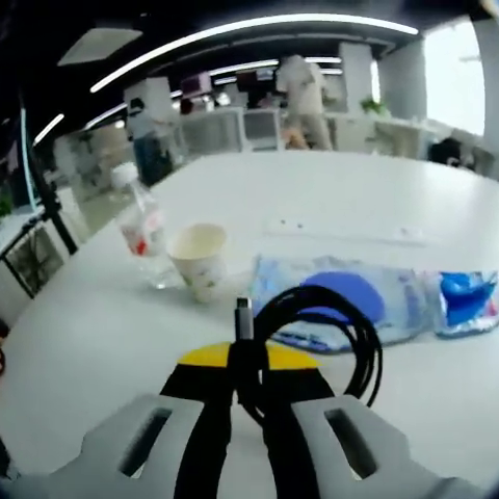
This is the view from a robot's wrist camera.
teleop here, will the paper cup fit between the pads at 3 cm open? no
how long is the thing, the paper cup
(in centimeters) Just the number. 9.1
